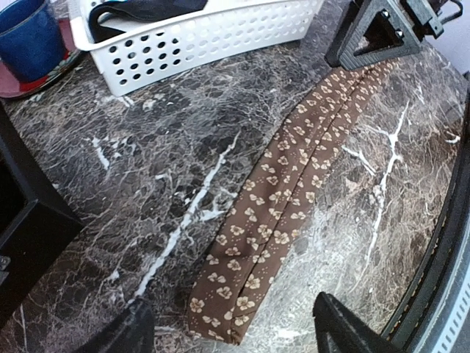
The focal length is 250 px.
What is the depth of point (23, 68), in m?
0.209
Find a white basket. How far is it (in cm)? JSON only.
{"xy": [152, 51], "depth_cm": 20.9}
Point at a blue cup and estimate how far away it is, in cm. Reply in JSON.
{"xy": [31, 43], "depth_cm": 19.1}
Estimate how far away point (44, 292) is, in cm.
16.6
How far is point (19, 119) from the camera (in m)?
0.223
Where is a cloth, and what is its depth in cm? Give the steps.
Pixel: (266, 216)
Edge pixels: (249, 175), (310, 208)
Apparent size = sqrt((310 - 249)^2 + (208 - 175)^2) = 69 px
Real size ≈ 6.3 cm
Depth = focal length * real size / apparent size = 250 * 6.3 / 69 = 22.8 cm
